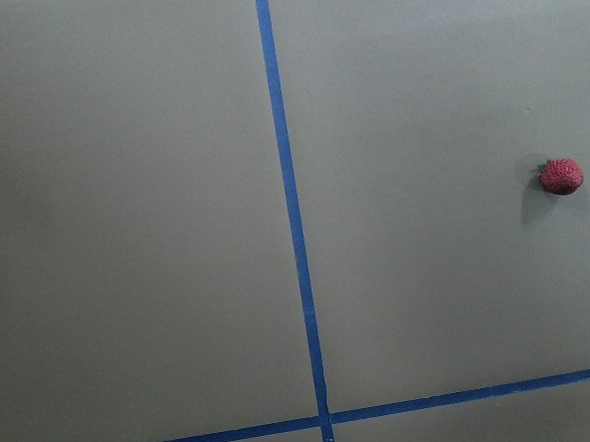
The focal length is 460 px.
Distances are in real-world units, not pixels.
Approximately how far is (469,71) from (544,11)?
7.9 cm

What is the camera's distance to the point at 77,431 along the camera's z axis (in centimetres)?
39.4

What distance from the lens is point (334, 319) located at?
395mm

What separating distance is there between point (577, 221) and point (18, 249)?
1.535 ft

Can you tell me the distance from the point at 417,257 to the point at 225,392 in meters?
0.200

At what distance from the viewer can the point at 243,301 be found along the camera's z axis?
39.0 cm

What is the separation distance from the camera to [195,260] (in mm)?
386

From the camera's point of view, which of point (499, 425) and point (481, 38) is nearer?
point (481, 38)

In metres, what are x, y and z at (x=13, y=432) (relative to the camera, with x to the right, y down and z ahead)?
(-0.237, 0.179, 0.392)

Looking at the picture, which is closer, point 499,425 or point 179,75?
point 179,75

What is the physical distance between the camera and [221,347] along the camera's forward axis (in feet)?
1.289

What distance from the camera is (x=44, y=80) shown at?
36.8cm

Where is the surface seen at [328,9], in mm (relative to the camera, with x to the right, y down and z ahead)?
(27, -170, 372)

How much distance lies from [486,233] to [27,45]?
1.323 feet

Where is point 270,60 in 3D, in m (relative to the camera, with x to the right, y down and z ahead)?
(-0.020, -0.130, 0.374)

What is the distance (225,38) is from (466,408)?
374 millimetres

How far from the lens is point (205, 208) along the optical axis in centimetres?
38.2

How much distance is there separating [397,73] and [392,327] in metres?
0.213

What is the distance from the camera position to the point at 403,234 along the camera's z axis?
0.391 metres

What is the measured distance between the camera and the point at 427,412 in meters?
0.405
